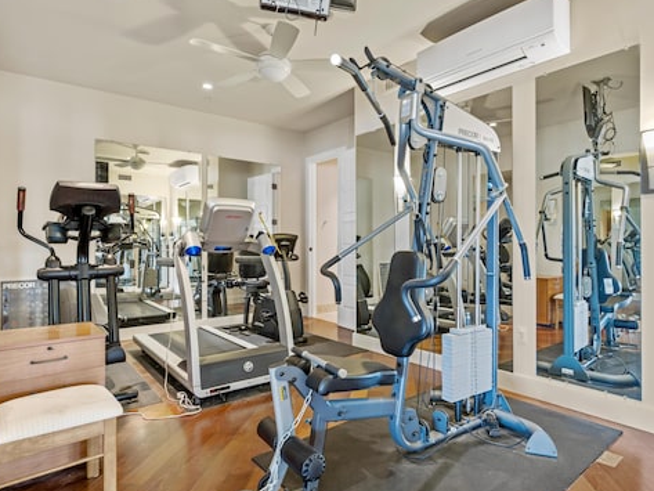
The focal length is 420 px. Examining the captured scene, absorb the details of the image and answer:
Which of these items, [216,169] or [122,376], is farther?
[216,169]

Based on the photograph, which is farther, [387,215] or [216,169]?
[216,169]

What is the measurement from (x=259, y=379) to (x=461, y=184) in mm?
2255

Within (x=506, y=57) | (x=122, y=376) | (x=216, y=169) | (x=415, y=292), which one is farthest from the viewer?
(x=216, y=169)

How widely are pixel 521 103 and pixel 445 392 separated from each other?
94.5 inches

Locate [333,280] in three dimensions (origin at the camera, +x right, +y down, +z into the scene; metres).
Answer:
(0.05, 0.21, 2.47)

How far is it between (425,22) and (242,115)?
3.38 metres

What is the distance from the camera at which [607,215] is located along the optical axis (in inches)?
113

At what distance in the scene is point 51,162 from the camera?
5030mm

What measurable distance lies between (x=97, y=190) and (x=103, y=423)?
188 centimetres

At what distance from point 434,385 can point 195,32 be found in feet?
12.3

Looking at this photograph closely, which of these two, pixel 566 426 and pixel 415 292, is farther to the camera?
pixel 566 426

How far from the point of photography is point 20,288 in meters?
4.78

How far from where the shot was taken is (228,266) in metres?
5.84

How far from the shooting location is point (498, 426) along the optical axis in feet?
8.35

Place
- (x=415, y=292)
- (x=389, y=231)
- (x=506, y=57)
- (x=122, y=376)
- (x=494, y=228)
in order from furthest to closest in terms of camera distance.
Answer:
(x=389, y=231) → (x=122, y=376) → (x=506, y=57) → (x=494, y=228) → (x=415, y=292)

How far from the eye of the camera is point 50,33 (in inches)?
156

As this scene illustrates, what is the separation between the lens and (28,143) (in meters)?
4.90

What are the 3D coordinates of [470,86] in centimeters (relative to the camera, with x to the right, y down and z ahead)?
(129, -141, 365)

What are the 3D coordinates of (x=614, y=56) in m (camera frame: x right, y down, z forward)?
(1.98, -1.30, 2.75)

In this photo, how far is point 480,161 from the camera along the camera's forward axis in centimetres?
308

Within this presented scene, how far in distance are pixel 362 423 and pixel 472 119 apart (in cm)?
216

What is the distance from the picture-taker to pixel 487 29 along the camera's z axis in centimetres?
319
